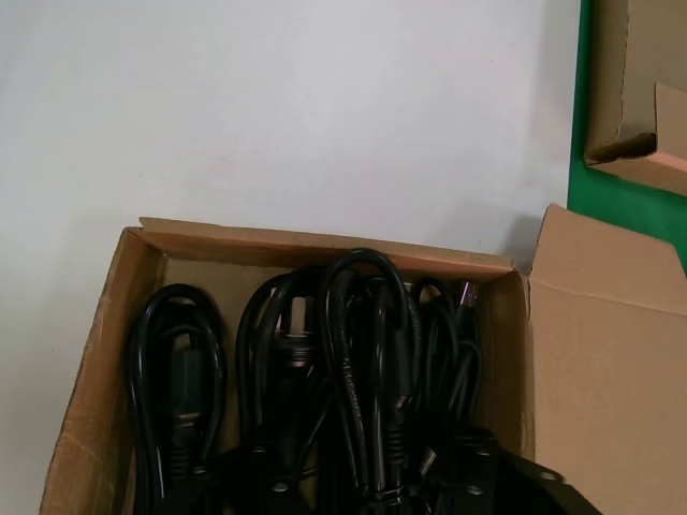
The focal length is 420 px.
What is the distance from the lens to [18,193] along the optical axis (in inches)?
8.01

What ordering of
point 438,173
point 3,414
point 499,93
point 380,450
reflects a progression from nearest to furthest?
point 380,450, point 3,414, point 438,173, point 499,93

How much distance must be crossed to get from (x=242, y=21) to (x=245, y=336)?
0.18 metres

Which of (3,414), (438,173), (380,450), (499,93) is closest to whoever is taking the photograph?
(380,450)

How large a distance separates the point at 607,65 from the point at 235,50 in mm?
243

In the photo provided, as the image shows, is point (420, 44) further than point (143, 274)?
Yes

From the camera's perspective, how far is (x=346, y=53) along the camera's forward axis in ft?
0.83

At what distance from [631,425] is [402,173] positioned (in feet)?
0.66

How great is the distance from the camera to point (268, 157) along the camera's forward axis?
233mm

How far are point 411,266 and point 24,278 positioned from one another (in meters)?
0.18

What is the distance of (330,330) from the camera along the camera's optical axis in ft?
0.51

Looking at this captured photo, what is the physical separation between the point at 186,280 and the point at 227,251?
31mm

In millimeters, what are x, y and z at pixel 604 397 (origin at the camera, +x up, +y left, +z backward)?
(-79, -150, -240)

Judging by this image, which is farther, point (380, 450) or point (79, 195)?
point (79, 195)

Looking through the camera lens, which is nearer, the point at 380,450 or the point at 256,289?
the point at 380,450

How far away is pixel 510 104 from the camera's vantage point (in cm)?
27.6

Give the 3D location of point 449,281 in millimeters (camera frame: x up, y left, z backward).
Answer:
(-11, -54, -222)

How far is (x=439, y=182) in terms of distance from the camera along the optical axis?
254 mm

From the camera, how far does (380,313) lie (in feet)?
0.52

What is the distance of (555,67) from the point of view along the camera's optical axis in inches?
11.41

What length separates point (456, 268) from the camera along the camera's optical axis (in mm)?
205

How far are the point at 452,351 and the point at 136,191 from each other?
0.578 ft

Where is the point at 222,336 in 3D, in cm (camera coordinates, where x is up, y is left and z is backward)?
(-3.7, 5.9, -20.2)
